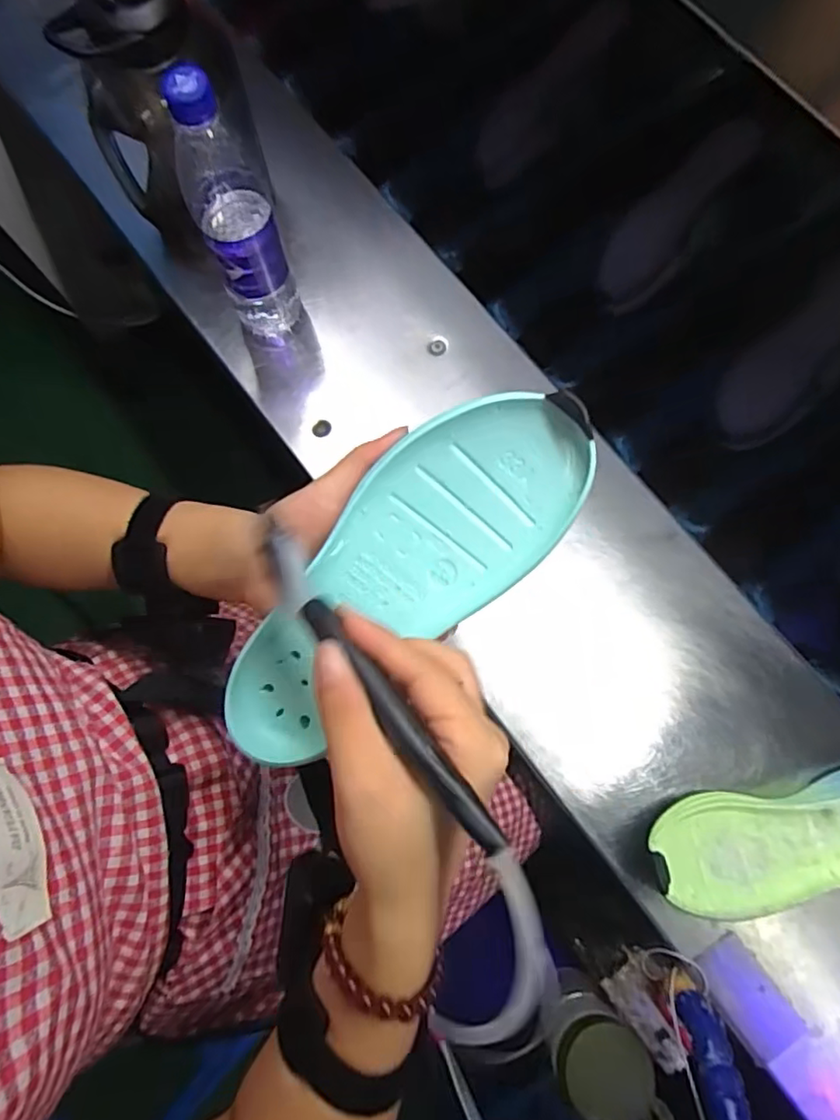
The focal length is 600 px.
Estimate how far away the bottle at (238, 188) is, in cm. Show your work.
Endpoints: (168, 69), (293, 335)
Real size ≈ 24.5 cm
Apparent size = √((293 - 168)² + (335 - 69)²) = 294 px
Depth = focal length × real size / apparent size = 600 × 24.5 / 294 = 50.0 cm
